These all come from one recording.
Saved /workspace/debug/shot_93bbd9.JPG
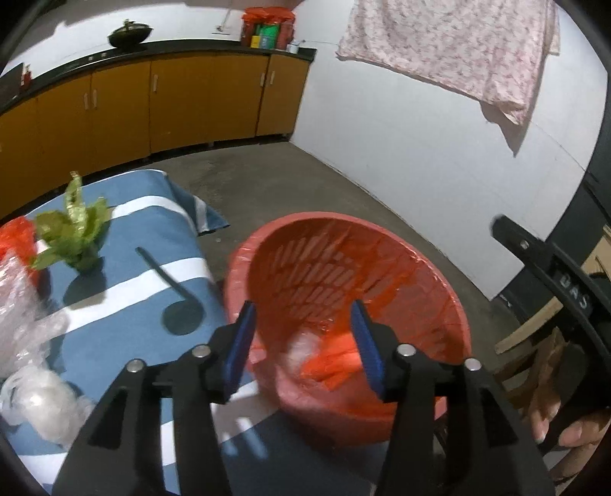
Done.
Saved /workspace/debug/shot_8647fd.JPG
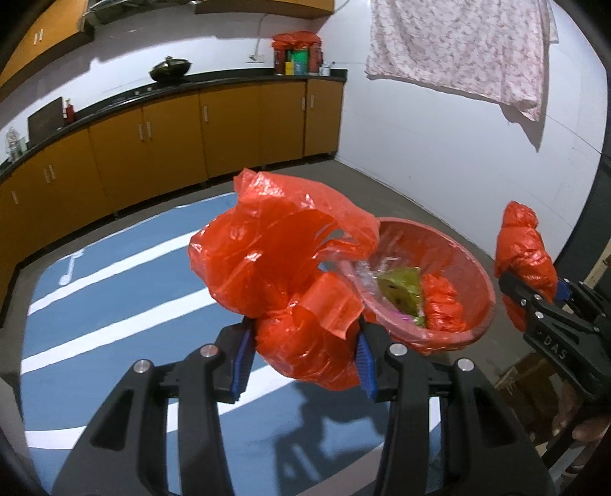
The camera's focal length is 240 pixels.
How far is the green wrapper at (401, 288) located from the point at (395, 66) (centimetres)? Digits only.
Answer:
157.2
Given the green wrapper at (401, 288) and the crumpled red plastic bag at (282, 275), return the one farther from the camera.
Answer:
green wrapper
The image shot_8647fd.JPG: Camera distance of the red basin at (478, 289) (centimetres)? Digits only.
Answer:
32.1
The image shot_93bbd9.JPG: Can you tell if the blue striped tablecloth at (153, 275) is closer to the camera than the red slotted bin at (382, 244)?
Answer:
Yes.
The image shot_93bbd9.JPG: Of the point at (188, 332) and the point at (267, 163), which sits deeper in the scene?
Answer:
point at (267, 163)
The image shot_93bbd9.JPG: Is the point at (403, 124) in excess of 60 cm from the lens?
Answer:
Yes.
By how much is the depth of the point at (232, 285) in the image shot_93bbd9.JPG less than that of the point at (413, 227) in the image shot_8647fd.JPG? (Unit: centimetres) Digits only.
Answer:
24.1
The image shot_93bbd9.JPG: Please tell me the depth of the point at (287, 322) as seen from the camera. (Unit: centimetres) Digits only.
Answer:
39.8
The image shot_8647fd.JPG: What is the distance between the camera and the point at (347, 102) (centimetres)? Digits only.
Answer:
165.9
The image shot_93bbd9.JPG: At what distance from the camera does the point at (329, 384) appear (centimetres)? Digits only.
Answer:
32.9
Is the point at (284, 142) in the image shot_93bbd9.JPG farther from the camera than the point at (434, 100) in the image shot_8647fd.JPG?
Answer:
Yes.
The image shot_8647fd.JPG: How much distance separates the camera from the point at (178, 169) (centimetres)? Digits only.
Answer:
136.4
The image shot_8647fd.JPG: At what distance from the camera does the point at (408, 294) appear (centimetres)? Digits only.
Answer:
35.1
